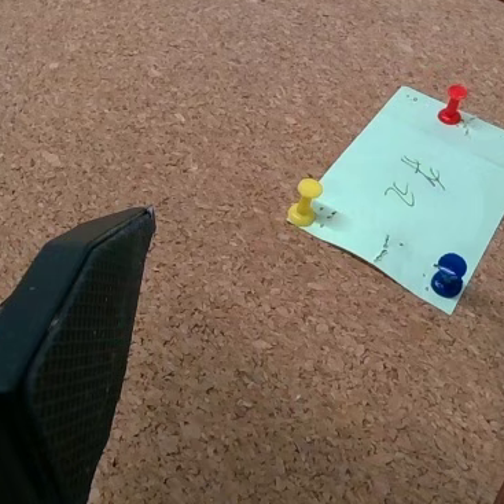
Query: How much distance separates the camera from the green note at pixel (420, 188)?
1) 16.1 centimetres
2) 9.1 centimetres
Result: 1
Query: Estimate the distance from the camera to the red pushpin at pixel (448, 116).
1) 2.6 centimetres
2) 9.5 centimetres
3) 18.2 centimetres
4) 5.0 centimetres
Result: 3
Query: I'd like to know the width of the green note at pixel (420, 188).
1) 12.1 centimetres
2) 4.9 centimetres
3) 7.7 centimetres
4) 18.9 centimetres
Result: 2
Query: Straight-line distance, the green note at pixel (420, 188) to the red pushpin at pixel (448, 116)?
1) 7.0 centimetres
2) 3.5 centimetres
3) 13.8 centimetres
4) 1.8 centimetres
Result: 2
